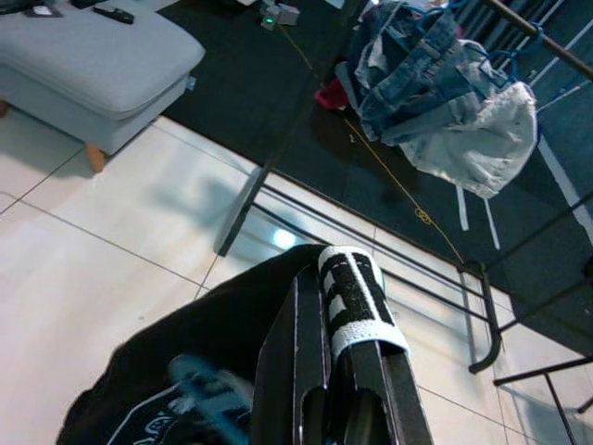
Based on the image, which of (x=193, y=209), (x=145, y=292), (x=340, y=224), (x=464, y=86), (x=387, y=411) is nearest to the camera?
(x=387, y=411)

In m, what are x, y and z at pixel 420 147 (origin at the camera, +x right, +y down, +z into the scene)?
(0.284, -0.172, 0.895)

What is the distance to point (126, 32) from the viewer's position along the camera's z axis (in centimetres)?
100.2

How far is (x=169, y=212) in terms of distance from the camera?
41.30 inches

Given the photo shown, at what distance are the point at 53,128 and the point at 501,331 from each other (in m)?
1.515

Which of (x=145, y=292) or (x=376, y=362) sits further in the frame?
(x=145, y=292)

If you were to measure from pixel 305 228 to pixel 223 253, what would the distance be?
0.323 metres

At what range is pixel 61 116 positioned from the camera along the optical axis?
907 mm

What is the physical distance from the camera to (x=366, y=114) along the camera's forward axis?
0.799m

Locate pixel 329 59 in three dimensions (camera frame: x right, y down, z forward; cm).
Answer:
(6.2, -35.6, 83.2)

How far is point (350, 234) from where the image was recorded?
52.75 inches

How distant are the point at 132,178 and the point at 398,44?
783 millimetres

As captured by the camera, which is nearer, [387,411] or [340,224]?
[387,411]

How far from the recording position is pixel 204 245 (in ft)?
3.404

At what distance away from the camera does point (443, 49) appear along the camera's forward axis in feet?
2.361

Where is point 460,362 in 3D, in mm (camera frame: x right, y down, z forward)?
(530, 473, 1237)

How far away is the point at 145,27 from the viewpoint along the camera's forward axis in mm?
1054

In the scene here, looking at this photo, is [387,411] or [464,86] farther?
[464,86]

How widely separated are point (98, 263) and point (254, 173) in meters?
0.589

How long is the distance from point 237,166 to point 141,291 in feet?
1.837

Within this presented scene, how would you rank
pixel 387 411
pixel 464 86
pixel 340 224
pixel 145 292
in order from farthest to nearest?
pixel 340 224, pixel 145 292, pixel 464 86, pixel 387 411

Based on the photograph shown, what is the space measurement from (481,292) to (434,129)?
965 mm

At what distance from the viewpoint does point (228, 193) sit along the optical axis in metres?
1.193
